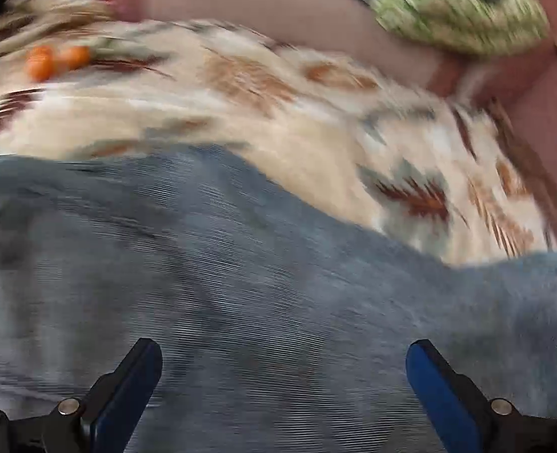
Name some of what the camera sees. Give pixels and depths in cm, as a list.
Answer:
- cream blanket (261, 122): 28.6 cm
- grey-blue pants (192, 273): 15.6 cm

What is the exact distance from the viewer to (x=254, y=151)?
25.7 centimetres

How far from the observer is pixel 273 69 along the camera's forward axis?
1.210 feet

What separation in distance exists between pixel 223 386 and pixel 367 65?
2.027ft

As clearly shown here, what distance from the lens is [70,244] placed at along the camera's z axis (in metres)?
0.131

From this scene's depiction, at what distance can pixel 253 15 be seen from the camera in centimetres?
48.9

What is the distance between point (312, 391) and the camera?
0.129 metres

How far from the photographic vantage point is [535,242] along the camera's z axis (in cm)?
34.6

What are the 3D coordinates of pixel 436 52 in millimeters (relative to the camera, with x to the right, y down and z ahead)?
(342, -392, 534)

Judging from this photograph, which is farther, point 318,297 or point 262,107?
point 262,107

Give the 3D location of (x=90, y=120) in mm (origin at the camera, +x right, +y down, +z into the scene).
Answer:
(-167, -99, 228)

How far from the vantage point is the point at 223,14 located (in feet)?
1.578

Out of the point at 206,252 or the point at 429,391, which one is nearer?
the point at 429,391

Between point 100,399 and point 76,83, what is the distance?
0.331 meters

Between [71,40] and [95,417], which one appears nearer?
[95,417]

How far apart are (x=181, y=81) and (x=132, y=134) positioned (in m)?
0.111

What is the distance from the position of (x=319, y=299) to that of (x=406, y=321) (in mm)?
59

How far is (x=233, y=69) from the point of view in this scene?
1.131 ft
